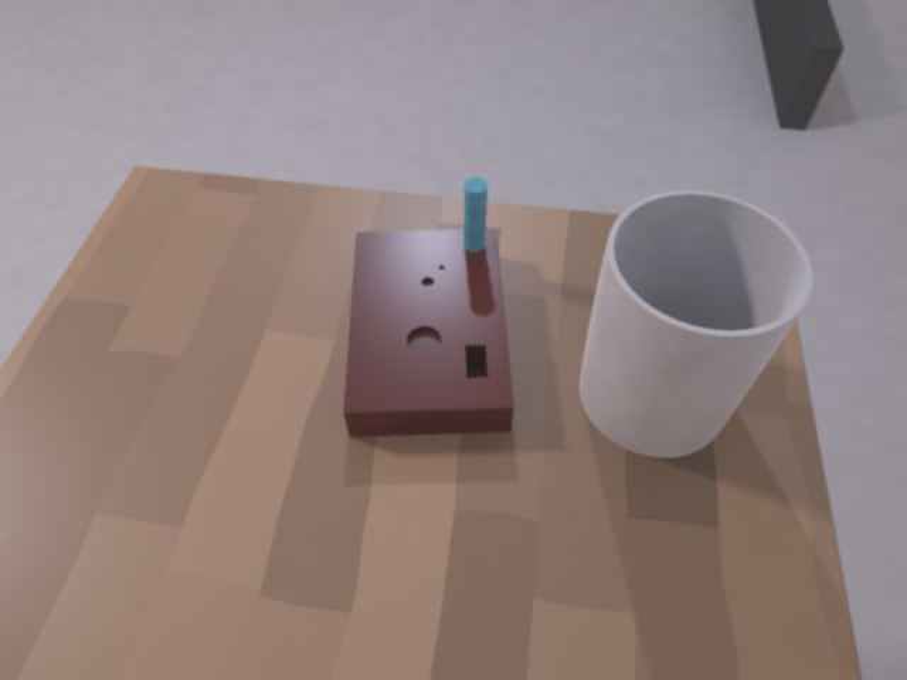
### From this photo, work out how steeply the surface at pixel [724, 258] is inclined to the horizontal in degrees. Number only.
89

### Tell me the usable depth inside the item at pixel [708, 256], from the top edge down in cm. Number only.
12.5

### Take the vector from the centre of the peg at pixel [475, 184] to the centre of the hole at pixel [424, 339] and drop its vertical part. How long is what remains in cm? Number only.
9.6

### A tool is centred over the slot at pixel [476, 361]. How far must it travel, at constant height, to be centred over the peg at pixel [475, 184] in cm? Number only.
10.7

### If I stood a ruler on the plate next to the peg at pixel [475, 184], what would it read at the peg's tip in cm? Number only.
5.7

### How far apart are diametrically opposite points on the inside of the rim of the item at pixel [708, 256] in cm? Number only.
10.0

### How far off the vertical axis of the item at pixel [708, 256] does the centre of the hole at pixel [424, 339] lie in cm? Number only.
15.8

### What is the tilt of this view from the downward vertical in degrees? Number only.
37

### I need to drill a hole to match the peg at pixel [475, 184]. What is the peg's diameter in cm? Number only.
1.6

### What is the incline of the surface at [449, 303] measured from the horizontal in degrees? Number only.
0

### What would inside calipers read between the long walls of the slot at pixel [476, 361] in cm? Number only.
1.4

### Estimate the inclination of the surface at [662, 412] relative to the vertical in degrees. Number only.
2

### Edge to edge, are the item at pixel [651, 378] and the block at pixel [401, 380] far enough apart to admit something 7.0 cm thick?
no

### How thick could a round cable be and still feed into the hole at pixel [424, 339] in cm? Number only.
2.3

